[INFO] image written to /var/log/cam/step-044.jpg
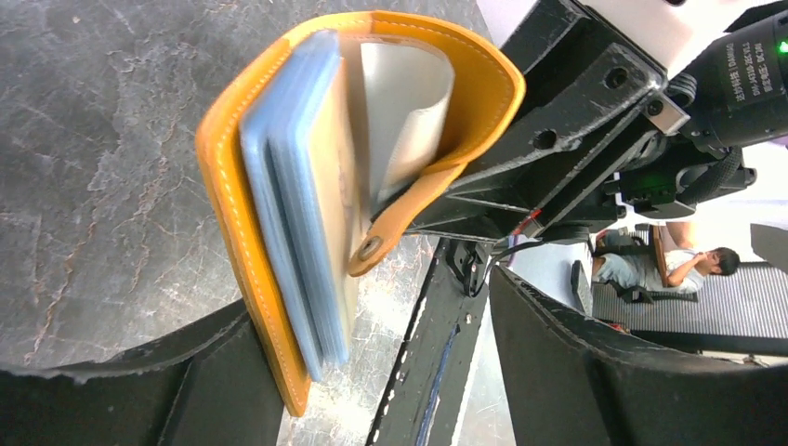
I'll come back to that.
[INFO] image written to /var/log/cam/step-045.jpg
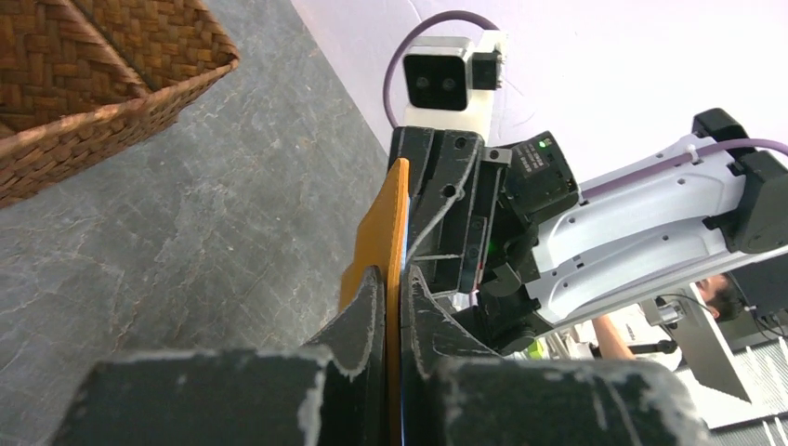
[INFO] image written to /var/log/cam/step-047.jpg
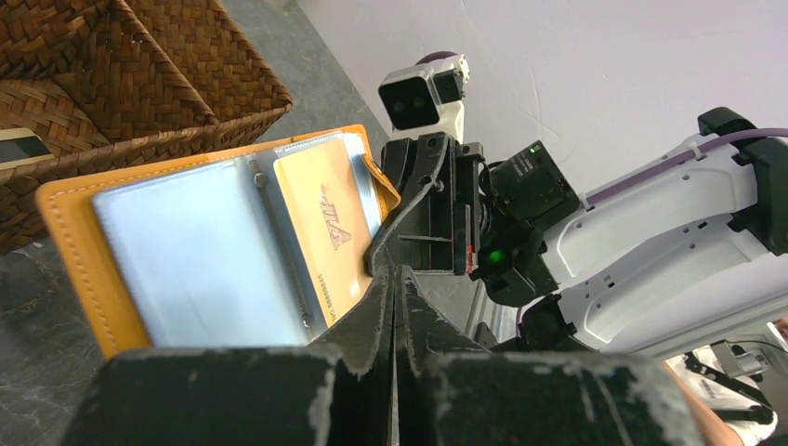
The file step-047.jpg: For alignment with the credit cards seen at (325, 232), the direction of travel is left.
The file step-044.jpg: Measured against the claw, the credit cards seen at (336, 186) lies left.
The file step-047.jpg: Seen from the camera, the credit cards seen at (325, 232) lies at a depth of 8 in.
